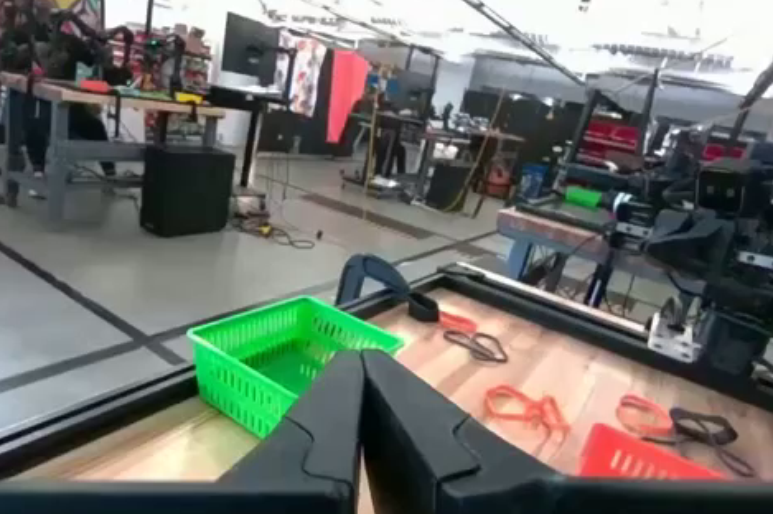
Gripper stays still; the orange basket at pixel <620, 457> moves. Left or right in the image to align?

Left

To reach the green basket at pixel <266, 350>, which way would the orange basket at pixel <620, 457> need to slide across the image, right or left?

Left

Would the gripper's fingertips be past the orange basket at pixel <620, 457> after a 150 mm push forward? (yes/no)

No

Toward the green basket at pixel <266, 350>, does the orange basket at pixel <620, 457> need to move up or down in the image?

Up

